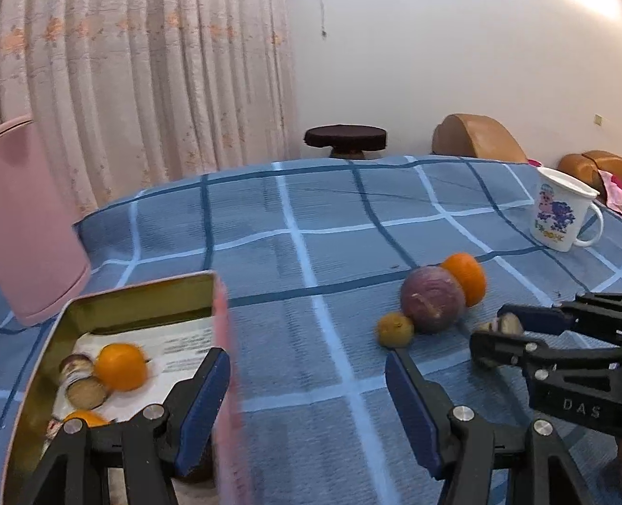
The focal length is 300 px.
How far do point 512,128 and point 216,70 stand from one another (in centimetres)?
234.4

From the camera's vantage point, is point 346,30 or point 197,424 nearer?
point 197,424

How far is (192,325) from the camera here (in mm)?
224

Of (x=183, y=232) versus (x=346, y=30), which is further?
(x=346, y=30)

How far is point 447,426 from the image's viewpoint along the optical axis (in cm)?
6.6

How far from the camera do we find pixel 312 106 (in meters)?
2.38

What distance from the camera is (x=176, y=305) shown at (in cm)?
22.2

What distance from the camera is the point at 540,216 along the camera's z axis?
0.32 m

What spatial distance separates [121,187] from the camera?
39.47 inches

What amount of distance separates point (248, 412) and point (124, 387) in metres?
0.09

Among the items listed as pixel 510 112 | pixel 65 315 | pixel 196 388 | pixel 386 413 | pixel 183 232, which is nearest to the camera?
pixel 196 388

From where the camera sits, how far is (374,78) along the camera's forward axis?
84.33 inches

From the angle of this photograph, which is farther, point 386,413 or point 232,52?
point 232,52

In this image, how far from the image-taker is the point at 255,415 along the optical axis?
160mm

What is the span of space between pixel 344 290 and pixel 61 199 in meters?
0.36

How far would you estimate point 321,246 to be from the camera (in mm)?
320

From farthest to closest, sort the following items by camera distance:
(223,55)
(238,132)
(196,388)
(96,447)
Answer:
1. (238,132)
2. (223,55)
3. (196,388)
4. (96,447)

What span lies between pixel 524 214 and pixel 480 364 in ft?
1.09

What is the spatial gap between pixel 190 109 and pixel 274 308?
1356mm

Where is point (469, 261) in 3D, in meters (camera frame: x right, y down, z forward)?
(0.132, 0.005, 0.221)

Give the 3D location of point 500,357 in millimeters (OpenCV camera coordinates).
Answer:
(112, 59, 139)

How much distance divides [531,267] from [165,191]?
18.63 inches

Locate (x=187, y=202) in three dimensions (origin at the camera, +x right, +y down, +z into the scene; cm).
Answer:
(-16.2, -6.9, 36.3)
